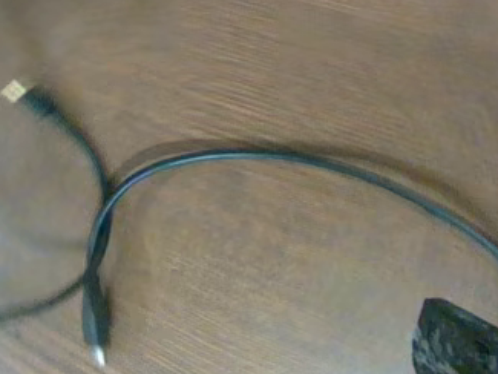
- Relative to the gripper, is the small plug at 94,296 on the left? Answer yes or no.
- yes
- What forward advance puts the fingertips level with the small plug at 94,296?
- 16.5 cm forward.
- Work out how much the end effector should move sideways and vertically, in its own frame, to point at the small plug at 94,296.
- 5.2 cm left, 14.4 cm down.
